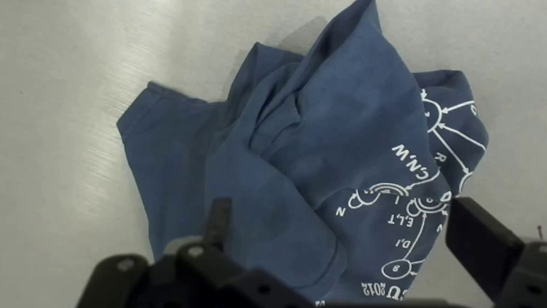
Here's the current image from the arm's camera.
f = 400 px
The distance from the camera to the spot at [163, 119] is 33.7 cm.
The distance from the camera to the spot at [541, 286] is 9.4 cm.
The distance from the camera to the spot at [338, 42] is 26.9 cm.
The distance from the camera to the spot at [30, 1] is 32.1 cm.
